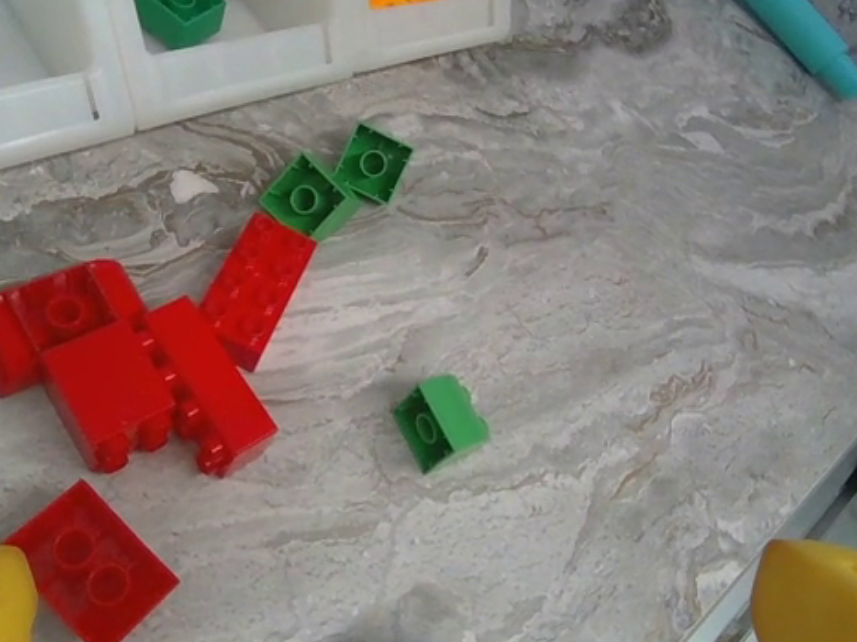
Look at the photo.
If a horizontal line sweeps down the photo from its top edge, which would it touch first, the red brick @ (90, 565) or the lone green brick @ (437, 419)?
A: the lone green brick
B: the red brick
A
If a horizontal line sweeps down the photo from its top edge, which would it touch first, the lone green brick @ (437, 419) or the red brick @ (90, 565)?
A: the lone green brick
B: the red brick
A
If this picture were rotated 180 degrees, would the red brick @ (90, 565) end up to the left or right of the lone green brick @ (437, 419)?
A: right
B: left
A
If the red brick @ (90, 565) were mistakenly moved to exactly where the lone green brick @ (437, 419) is, would it shift to the left or right?
A: right
B: left
A
